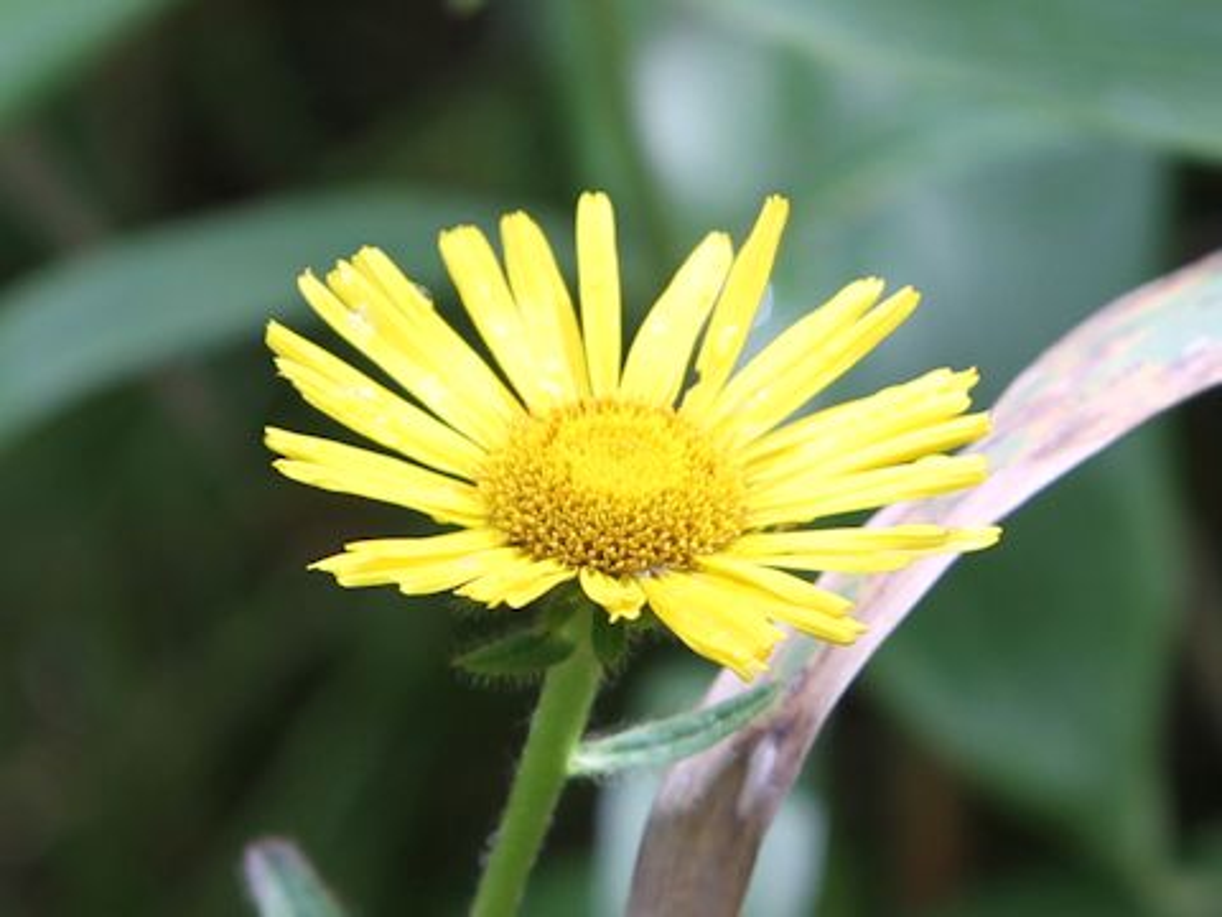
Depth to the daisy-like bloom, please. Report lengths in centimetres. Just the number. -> 16.5
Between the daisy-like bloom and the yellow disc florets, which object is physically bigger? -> daisy-like bloom
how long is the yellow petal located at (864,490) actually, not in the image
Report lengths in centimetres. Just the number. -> 1.1
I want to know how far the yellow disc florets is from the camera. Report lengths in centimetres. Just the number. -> 16.0
